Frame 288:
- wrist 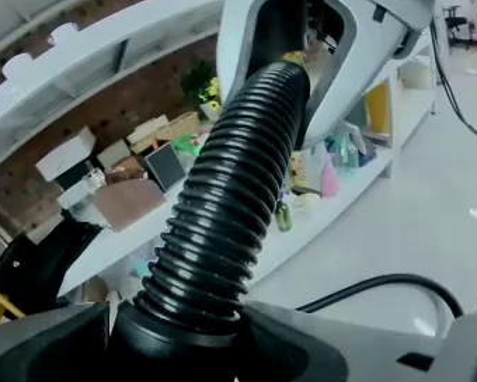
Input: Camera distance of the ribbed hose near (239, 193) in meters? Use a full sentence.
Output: In this image, the depth of the ribbed hose near (239, 193) is roughly 0.075 m.
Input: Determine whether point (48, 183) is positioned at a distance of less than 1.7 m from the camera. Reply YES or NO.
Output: YES
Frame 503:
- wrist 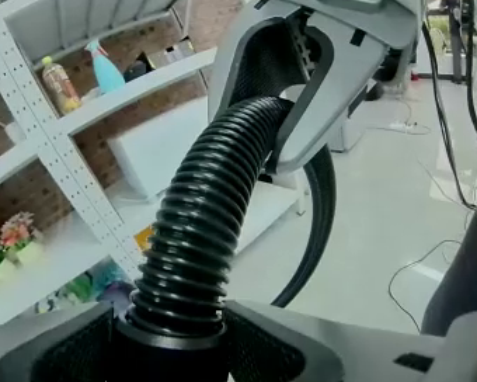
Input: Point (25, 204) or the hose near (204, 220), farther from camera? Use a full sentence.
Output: Of the pair point (25, 204) and the hose near (204, 220), the one farther out is point (25, 204).
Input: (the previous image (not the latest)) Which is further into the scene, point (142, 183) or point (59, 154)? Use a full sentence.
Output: Measured from the camera, the farther of point (142, 183) and point (59, 154) is point (59, 154).
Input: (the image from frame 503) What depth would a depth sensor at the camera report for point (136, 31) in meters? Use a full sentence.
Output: The range from the camera to point (136, 31) is 1.056 m.
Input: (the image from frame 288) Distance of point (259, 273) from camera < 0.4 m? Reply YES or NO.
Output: NO
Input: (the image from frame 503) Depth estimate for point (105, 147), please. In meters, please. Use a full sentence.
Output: The distance between the lens and point (105, 147) is 1.085 m.
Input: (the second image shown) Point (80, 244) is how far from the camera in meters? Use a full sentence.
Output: The distance from the camera to point (80, 244) is 0.654 m.
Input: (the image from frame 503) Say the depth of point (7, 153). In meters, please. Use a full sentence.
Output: The depth of point (7, 153) is 0.356 m.
